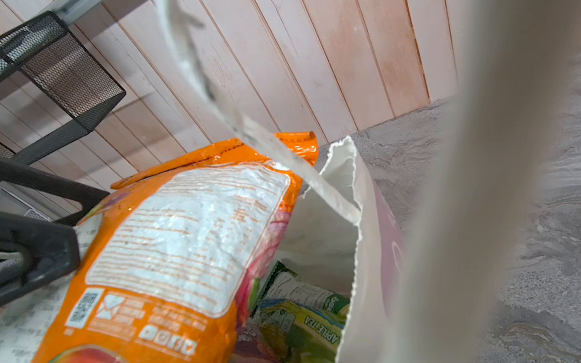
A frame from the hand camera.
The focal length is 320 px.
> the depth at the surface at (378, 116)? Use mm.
Looking through the camera, the surface at (378, 116) is about 583 mm away.
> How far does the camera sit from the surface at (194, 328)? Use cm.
The distance from the camera to the surface at (194, 328) is 10.7 cm.
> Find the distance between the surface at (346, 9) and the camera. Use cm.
The range from the camera to the surface at (346, 9) is 48.9 cm.
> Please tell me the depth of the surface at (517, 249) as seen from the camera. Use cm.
From the lens, the surface at (517, 249) is about 30.9 cm away.
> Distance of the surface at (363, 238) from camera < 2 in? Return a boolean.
false
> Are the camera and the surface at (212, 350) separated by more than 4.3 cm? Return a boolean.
true
